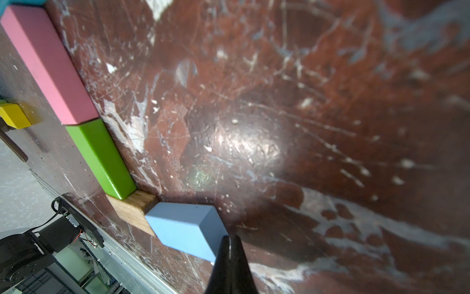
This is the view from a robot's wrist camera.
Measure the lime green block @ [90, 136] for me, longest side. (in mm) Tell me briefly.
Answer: 60 mm.
